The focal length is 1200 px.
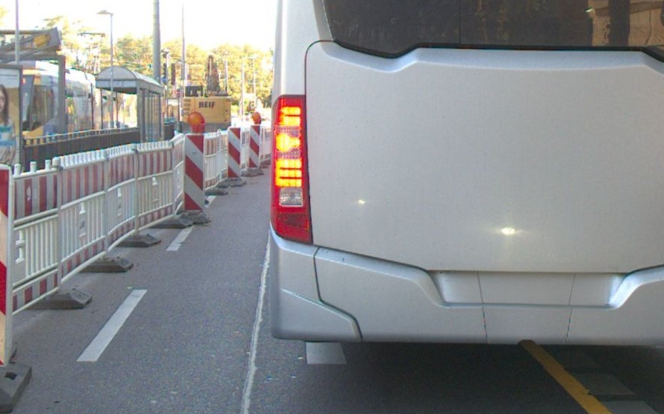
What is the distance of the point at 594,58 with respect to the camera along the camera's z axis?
5.60 meters

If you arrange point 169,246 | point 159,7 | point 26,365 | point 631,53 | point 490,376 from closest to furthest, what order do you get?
point 631,53
point 490,376
point 26,365
point 169,246
point 159,7

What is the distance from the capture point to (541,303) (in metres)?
5.71

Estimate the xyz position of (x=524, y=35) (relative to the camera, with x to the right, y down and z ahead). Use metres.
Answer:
(0.92, -0.78, 5.64)

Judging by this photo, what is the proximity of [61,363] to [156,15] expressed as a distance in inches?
2057

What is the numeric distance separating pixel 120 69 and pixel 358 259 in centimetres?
4113

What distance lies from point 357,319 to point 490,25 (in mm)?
1473

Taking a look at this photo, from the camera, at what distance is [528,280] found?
5.51 m

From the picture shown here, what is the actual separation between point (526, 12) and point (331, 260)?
1.46 m

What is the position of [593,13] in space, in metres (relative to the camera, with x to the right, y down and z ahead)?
(1.25, -0.88, 5.62)

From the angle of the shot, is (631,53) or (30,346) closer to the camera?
(631,53)

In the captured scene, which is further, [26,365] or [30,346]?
[30,346]

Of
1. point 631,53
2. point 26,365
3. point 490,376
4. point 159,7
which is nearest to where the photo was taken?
point 631,53

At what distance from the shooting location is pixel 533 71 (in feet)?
18.5

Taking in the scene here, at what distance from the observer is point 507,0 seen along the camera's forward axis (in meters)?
5.63

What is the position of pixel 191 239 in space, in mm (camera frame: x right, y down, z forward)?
(-1678, 366, 14541)

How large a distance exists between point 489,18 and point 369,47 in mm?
594

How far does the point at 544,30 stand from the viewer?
562 cm

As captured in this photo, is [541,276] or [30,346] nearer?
[541,276]

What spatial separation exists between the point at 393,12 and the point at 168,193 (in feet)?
34.5

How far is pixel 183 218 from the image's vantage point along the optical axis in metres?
16.5

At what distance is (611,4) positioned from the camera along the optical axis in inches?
221

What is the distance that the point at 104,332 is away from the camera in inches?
328
